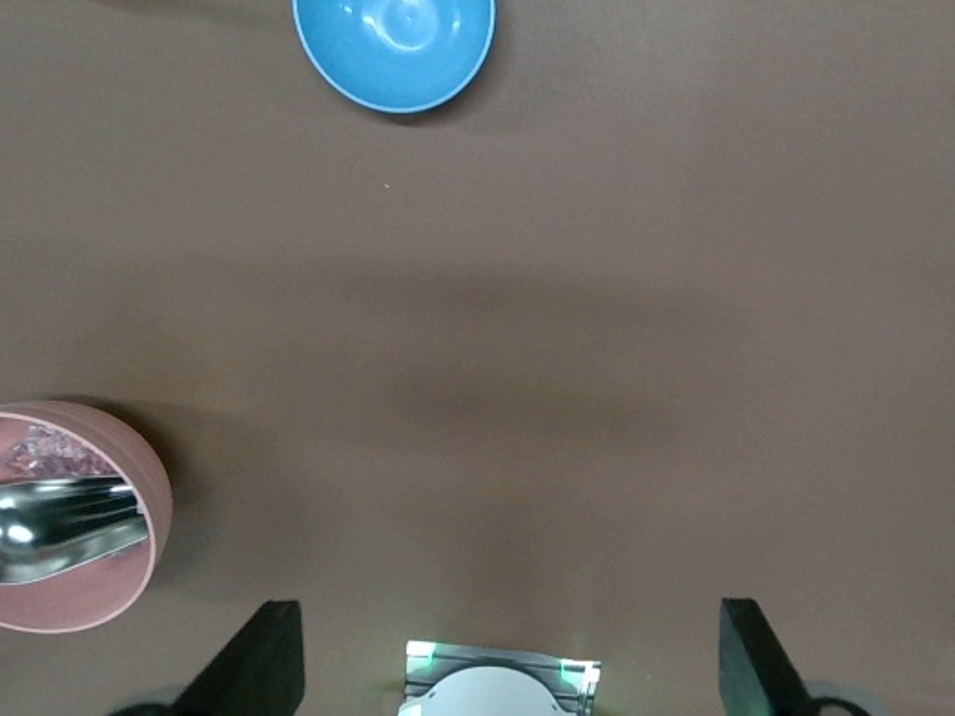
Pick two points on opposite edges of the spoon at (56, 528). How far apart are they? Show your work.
Real span ≈ 8.1 cm
Endpoints: (53, 478), (59, 572)
Span in the image = sqrt((59 - 53)^2 + (572 - 478)^2) = 94 px
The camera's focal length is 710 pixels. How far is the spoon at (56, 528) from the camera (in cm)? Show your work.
Distance from the camera = focal length * real span / span in the image = 710 * 8.1 / 94 = 61.2 cm
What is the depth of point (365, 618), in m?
0.681
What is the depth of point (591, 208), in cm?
56.2
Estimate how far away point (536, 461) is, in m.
0.631
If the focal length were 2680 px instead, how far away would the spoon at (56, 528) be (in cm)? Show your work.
Distance from the camera = focal length * real span / span in the image = 2680 * 8.1 / 94 = 230.9 cm
